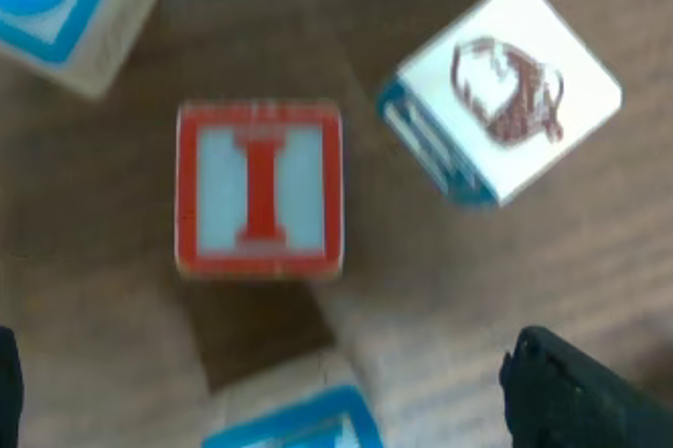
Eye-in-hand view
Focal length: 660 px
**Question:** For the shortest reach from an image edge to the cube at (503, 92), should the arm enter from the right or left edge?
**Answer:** Right.

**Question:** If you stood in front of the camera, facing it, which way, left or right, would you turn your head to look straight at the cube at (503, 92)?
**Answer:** Left.

